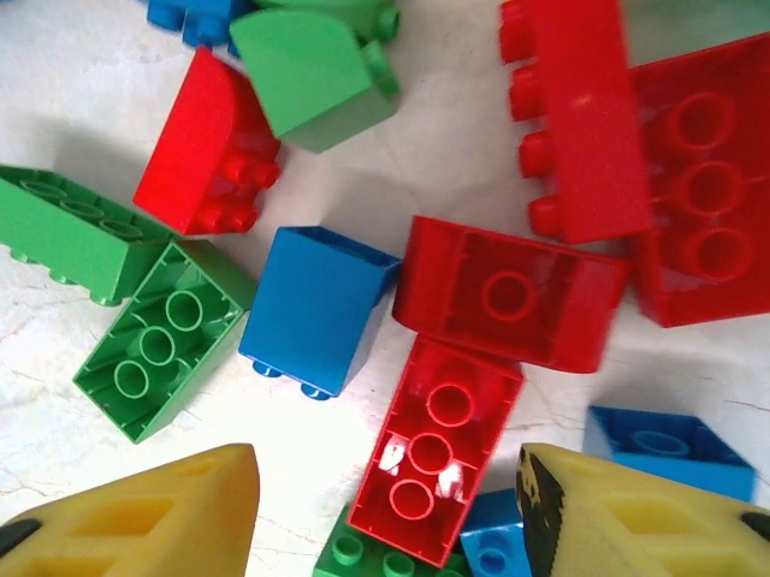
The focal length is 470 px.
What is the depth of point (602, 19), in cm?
10.3
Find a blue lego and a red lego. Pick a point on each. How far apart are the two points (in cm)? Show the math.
Blue lego: pixel (317, 315), depth ~ 12.7 cm
Red lego: pixel (212, 162), depth ~ 12.8 cm
Offset across the image ~ 5.0 cm
Depth offset = 12.8 - 12.7 = 0.1 cm
Total distance = sqrt(offset across the image**2 + depth offset**2) = sqrt(5.0**2 + 0.1**2) = 5.0 cm
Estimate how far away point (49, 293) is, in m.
0.183
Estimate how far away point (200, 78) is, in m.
0.125
